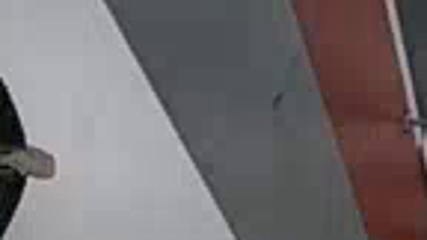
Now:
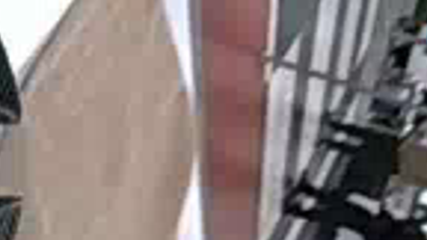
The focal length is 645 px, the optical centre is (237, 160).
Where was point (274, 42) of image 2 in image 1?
[415, 104]
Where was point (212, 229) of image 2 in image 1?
out of view
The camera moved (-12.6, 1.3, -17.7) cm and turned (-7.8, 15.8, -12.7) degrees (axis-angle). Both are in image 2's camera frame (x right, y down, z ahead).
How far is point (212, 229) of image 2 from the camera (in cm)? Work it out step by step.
Same point in image 1: out of view, so can't triangulate
Estimated depth ~ 414.8 cm
